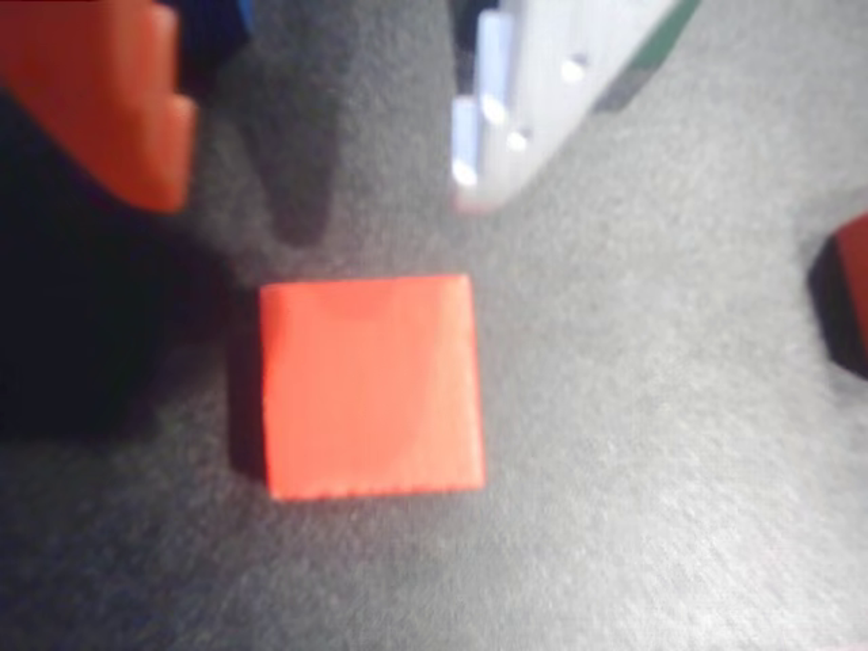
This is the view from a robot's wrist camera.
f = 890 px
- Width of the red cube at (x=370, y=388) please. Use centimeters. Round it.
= 3
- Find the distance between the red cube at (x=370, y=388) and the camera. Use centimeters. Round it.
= 13
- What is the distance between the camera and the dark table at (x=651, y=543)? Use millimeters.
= 158
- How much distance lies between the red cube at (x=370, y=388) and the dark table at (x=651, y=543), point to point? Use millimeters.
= 63
